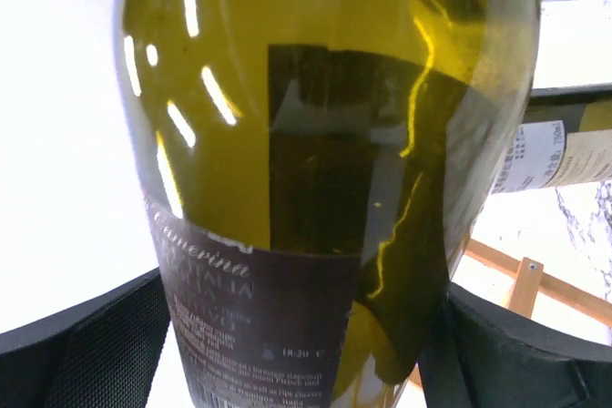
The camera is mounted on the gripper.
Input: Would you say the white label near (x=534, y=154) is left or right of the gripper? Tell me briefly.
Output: Right, no doubt.
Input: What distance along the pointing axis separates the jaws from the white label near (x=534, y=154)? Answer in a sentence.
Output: The white label near (x=534, y=154) is 4.6 inches ahead.
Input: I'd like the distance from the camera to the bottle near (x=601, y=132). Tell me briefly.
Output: About 10.3 inches.
